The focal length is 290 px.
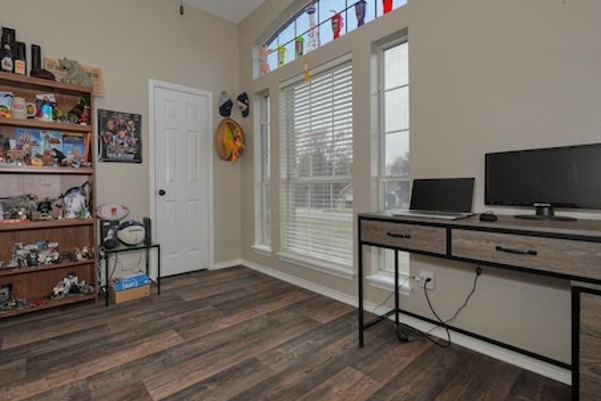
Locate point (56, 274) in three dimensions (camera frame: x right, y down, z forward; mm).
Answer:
(-2284, 686, 2433)

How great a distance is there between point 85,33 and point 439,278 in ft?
12.3

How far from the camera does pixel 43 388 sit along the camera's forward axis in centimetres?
140

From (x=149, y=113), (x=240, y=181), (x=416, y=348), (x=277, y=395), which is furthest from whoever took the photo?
(x=240, y=181)

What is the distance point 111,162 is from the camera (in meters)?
2.75

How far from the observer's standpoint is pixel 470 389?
1.70 m

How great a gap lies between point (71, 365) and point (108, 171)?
1825 mm

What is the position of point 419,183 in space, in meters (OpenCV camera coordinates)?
(0.78, -0.12, 2.15)

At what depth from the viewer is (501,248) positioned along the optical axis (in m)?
1.49

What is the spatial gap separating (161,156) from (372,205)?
7.58 feet

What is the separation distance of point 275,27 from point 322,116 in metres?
1.41

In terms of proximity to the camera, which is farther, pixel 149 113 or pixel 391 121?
pixel 149 113

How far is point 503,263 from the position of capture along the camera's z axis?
1.49 metres

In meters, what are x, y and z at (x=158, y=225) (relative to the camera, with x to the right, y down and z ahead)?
(-1.64, 0.28, 3.13)

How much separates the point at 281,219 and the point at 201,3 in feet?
8.97

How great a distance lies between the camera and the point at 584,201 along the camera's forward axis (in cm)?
168

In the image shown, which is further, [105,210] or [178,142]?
[178,142]

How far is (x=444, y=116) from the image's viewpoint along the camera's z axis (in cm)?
213

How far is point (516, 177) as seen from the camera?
184cm

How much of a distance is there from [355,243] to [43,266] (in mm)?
2674

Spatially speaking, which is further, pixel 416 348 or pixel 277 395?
pixel 416 348

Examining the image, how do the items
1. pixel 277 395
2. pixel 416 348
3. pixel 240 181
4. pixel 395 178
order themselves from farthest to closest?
pixel 240 181 > pixel 395 178 > pixel 416 348 > pixel 277 395

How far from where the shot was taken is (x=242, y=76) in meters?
3.76
